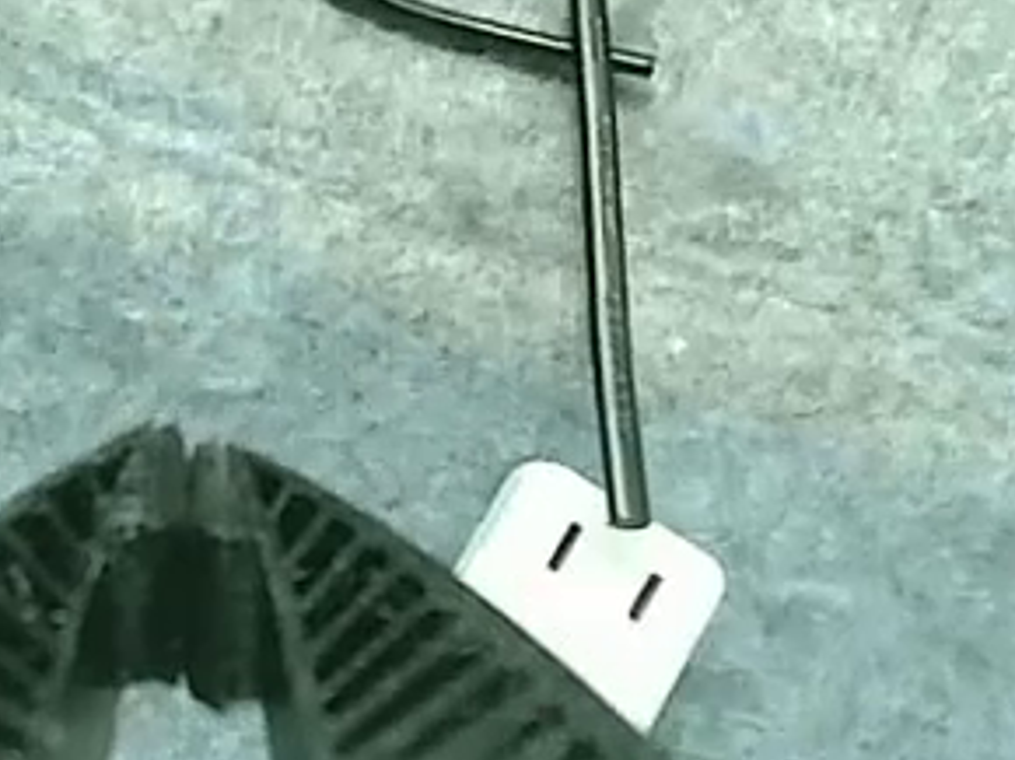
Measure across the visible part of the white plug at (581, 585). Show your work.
Actual size ≈ 3.1 cm
Edges: (479, 524), (690, 650)
Apparent size = √((690 - 479)² + (650 - 524)²) = 246 px
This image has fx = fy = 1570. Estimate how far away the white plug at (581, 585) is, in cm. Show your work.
Depth = focal length · actual size / apparent size = 1570 · 3.1 / 246 = 19.8 cm
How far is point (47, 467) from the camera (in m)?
0.22
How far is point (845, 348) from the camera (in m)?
0.23
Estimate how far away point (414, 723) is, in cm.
9.2
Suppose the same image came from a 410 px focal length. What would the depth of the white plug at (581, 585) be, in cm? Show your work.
Depth = focal length · actual size / apparent size = 410 · 3.1 / 246 = 5.2 cm
